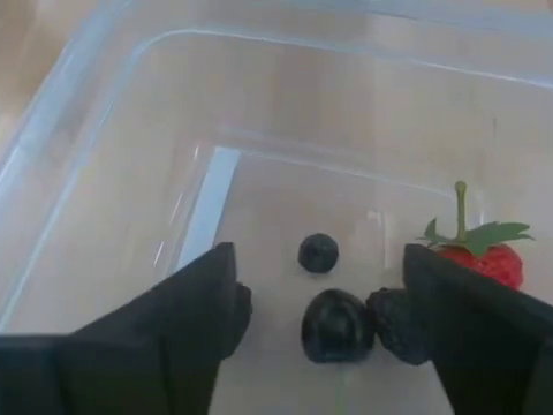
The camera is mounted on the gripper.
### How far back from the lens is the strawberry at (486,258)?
11.8 centimetres

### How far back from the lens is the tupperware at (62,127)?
17.8 centimetres

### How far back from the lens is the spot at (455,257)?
12.0 centimetres

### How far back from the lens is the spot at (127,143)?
17.3 centimetres

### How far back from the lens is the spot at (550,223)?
15.0 centimetres

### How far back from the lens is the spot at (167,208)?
16.0 centimetres

